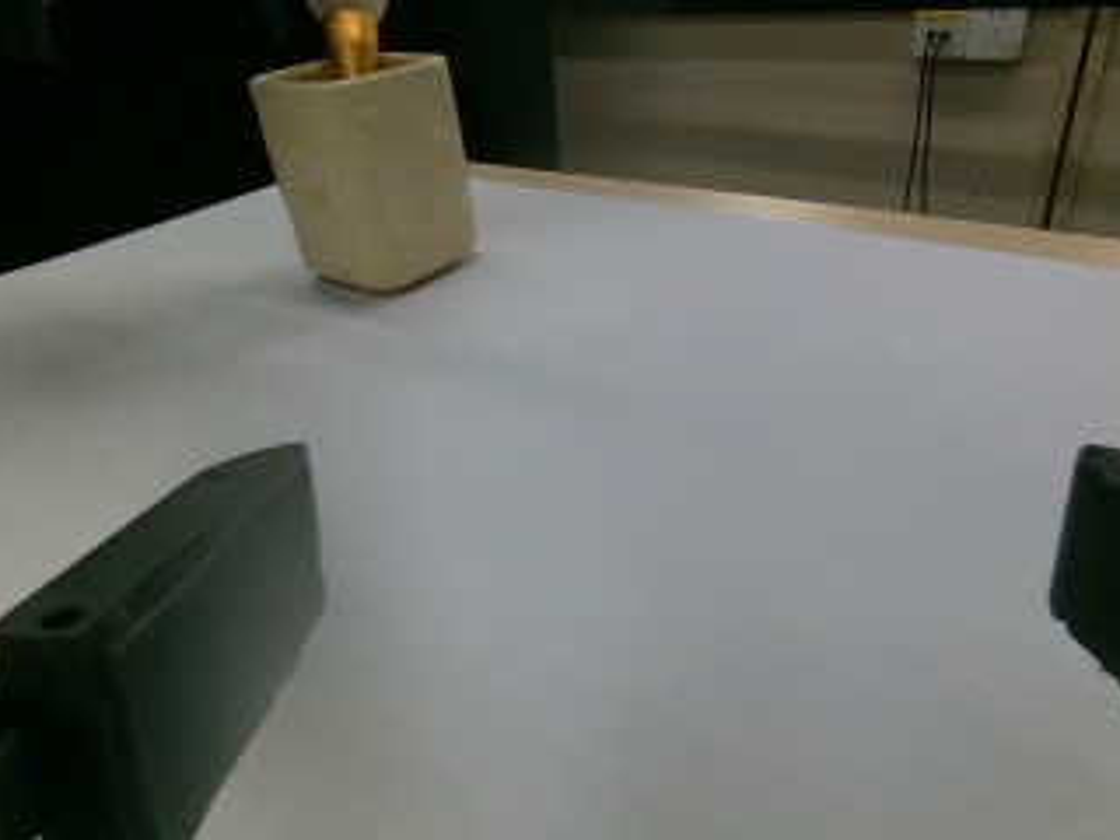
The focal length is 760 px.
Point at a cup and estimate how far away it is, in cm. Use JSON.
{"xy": [362, 131], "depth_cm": 36.0}
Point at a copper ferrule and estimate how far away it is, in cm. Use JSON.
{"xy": [362, 54], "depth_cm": 40.6}
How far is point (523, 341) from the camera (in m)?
0.352
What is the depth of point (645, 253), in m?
0.427
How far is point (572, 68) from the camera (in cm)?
166.2
